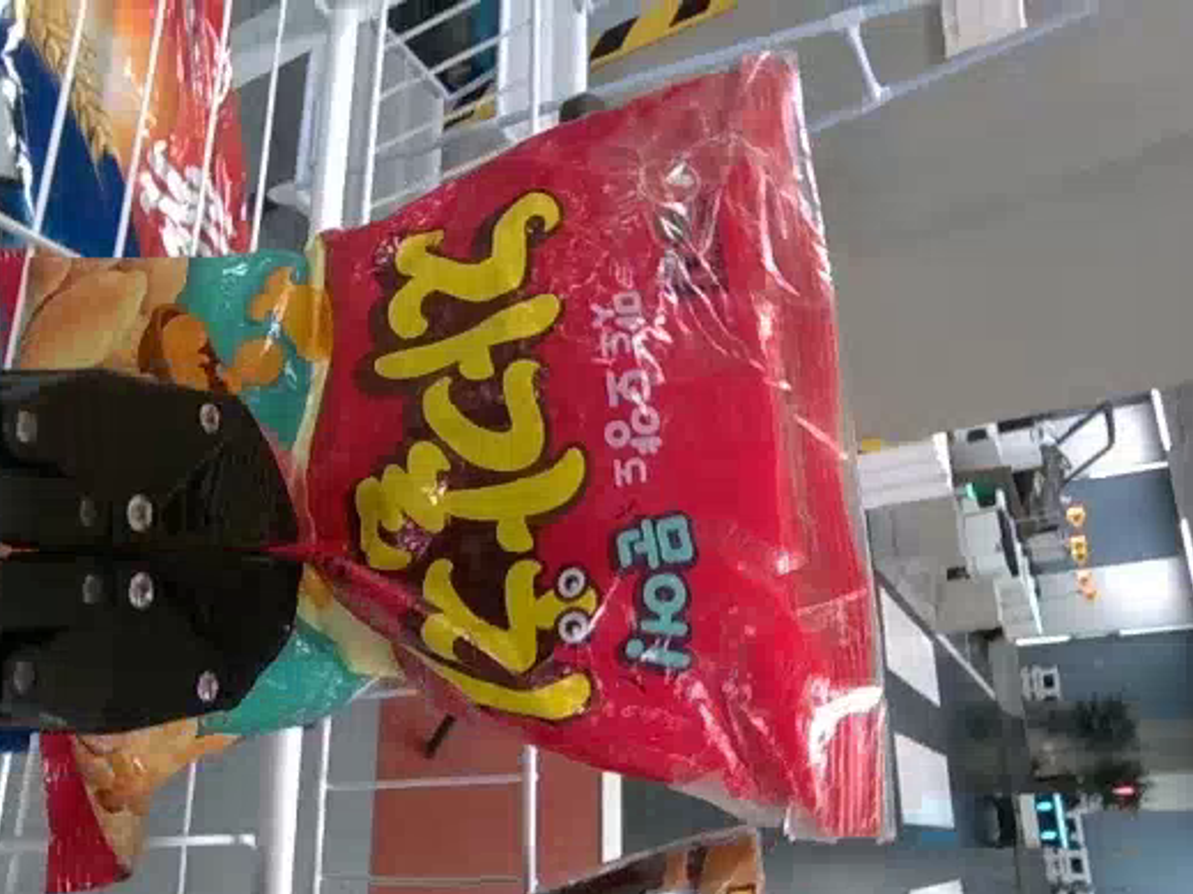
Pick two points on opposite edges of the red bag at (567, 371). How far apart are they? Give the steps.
True size ≈ 13.2 cm
Edges: (536, 140), (621, 770)
Size in the image = √((621 − 536)² + (770 − 140)²) = 636 px
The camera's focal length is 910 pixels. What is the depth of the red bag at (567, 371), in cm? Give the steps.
Depth = focal length × true size / size in the image = 910 × 13.2 / 636 = 18.9 cm
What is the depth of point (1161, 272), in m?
1.463
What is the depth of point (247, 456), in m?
0.164
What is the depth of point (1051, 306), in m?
1.556
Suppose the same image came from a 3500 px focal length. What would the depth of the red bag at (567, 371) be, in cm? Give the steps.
Depth = focal length × true size / size in the image = 3500 × 13.2 / 636 = 72.6 cm
